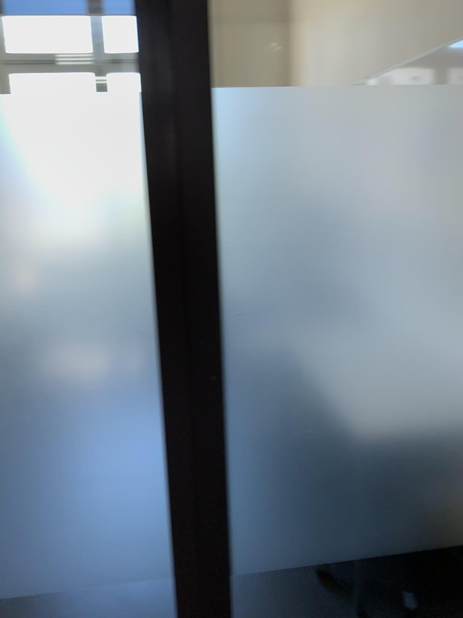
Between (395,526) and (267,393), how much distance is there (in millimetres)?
556

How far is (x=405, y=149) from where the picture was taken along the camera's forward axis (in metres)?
1.18

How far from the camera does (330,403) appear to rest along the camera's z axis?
1.31 meters

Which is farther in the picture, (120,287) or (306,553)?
(306,553)

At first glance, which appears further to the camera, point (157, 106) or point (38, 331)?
point (38, 331)

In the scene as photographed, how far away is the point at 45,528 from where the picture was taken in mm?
1327

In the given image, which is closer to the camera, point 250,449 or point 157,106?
point 157,106

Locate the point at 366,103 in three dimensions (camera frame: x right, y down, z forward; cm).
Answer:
(30, -44, 115)

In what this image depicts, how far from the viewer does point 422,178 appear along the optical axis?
47.4 inches

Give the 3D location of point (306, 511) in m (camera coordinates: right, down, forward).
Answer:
(0.20, 0.56, 1.39)

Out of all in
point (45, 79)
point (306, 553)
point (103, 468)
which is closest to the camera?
point (45, 79)

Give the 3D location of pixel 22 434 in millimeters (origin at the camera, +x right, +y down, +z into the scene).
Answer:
(-510, 323, 1263)

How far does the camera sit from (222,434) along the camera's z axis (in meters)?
1.26

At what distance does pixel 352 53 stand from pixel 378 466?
2.78m

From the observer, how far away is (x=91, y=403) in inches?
49.8

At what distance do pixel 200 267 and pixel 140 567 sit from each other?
2.75 ft

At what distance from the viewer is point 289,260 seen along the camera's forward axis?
3.98ft

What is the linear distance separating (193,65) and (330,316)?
641 millimetres

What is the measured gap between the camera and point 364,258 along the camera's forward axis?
123 centimetres

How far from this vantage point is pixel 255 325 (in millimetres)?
1241

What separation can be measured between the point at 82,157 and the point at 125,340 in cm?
43

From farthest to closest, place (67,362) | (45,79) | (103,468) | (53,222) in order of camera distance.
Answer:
(103,468) > (67,362) > (53,222) > (45,79)

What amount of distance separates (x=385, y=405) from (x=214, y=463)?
1.53 feet
